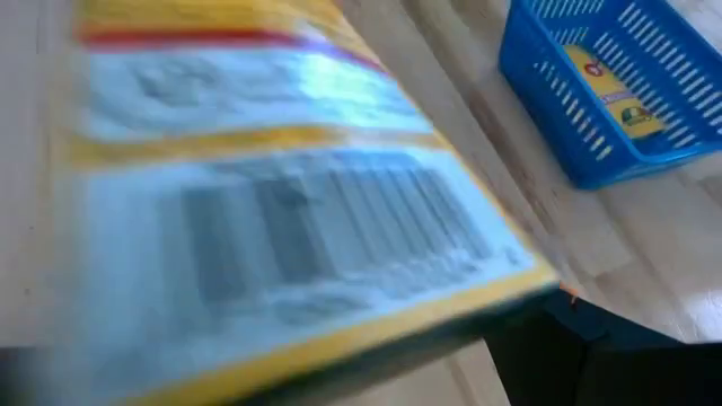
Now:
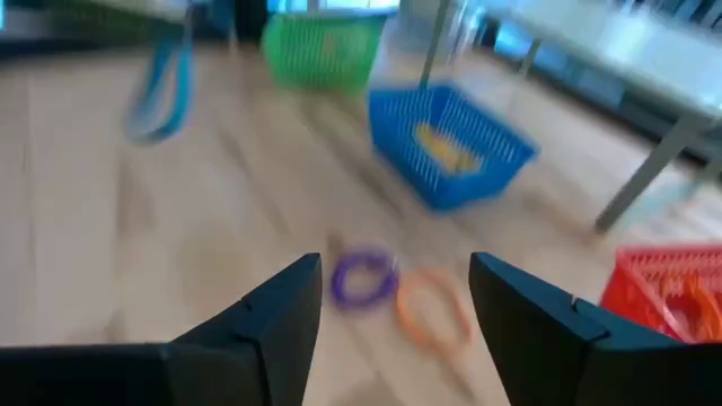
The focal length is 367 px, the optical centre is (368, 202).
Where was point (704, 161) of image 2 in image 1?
out of view
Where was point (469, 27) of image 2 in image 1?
out of view
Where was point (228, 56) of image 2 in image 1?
out of view
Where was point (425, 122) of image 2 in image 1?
[580, 34]
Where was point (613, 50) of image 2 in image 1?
out of view
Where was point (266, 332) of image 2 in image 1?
on the gripper
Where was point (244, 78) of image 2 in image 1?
out of view
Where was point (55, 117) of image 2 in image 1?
out of view
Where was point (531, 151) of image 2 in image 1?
out of view
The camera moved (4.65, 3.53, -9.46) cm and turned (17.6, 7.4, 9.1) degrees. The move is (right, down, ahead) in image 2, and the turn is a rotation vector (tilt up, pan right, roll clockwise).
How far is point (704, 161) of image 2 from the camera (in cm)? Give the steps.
Match in image 1: out of view, so can't triangulate
Depth by eye ≈ 46.5 cm
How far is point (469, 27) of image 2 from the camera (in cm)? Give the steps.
Match in image 1: out of view, so can't triangulate
Depth by eye ≈ 61.4 cm
